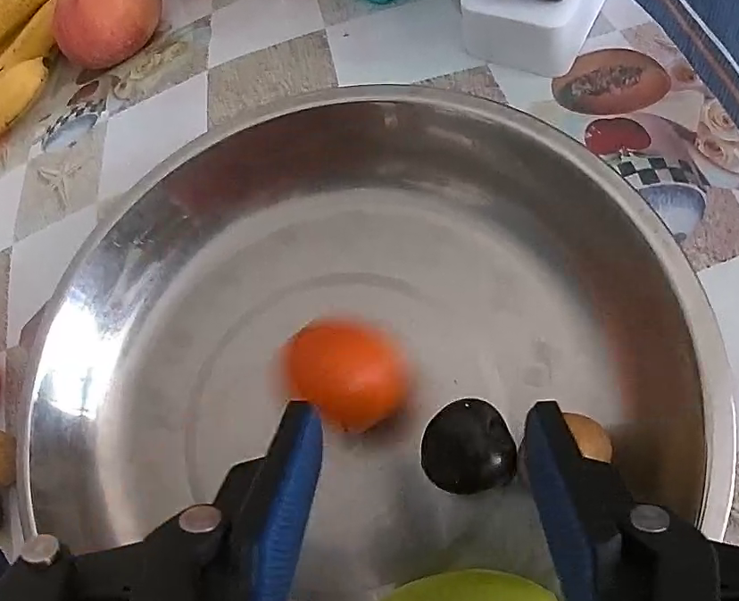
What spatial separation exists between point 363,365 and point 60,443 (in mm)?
124

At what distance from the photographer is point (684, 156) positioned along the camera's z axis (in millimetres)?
178

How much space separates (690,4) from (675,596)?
10.43 inches

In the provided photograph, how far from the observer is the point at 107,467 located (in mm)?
188

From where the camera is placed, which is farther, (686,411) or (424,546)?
(424,546)

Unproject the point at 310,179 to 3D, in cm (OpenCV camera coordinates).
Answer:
(-2.3, -4.6, 20.6)

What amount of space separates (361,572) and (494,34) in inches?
8.25

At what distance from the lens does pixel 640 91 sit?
0.195 meters

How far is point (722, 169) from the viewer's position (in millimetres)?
171

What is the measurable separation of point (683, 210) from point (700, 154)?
28mm

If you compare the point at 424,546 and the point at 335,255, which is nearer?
the point at 424,546

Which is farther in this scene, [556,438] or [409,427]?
[409,427]

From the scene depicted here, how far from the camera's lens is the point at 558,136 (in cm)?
15.9

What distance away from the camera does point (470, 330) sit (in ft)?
0.580

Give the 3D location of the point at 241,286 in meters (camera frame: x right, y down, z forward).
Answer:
(-0.049, -0.005, 0.206)

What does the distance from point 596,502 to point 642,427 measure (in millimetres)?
73

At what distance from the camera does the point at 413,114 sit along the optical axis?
18.2 cm

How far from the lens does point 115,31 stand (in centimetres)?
26.9

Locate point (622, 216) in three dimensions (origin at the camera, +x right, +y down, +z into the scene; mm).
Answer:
(73, -24, 145)

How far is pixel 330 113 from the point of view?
190 millimetres

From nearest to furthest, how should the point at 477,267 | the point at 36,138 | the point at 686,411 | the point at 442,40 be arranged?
the point at 686,411, the point at 477,267, the point at 442,40, the point at 36,138

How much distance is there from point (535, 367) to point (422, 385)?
3.6 cm

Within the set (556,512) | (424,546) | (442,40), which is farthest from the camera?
(442,40)
